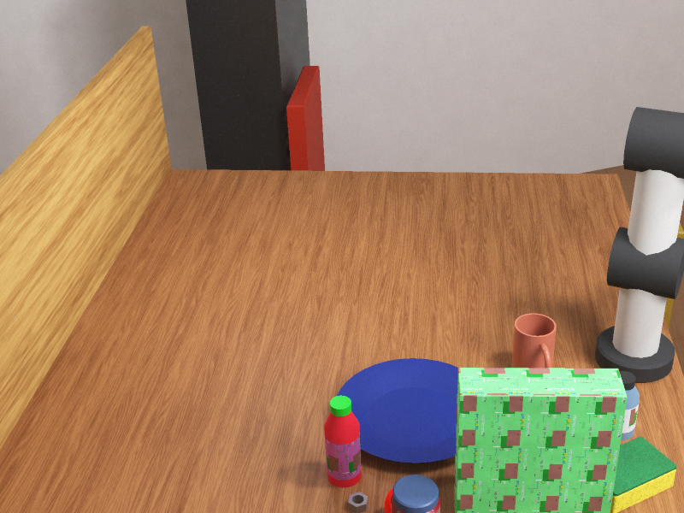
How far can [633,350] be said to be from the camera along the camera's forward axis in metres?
1.547

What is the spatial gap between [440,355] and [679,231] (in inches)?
53.40

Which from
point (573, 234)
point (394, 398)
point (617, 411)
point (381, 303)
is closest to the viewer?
point (617, 411)

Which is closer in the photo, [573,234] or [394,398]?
[394,398]

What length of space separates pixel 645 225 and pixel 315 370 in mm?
591

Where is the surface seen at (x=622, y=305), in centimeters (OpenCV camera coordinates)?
(45.6, 8.0, 152.7)

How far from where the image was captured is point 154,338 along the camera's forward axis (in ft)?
5.625

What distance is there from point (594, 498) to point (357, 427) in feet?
1.114

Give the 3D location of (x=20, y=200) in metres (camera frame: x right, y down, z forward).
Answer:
(-0.521, -0.091, 1.522)

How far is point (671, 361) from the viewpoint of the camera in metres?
1.550

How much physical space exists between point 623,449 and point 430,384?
33.4cm

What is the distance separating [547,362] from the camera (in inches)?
59.00

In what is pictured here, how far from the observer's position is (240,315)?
1765mm

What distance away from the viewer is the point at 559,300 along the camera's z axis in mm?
1767

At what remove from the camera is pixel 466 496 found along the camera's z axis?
1.187m

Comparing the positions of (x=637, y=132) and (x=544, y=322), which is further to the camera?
(x=544, y=322)

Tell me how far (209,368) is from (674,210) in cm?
80.4

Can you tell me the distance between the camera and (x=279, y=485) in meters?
1.381

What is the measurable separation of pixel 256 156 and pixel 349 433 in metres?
1.517

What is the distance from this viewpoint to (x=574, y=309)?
1.740 m

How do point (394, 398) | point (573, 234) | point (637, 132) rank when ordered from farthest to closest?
1. point (573, 234)
2. point (394, 398)
3. point (637, 132)

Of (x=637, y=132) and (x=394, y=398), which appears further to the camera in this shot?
(x=394, y=398)

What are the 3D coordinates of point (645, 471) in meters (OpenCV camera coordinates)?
(0.425, 0.301, 1.320)
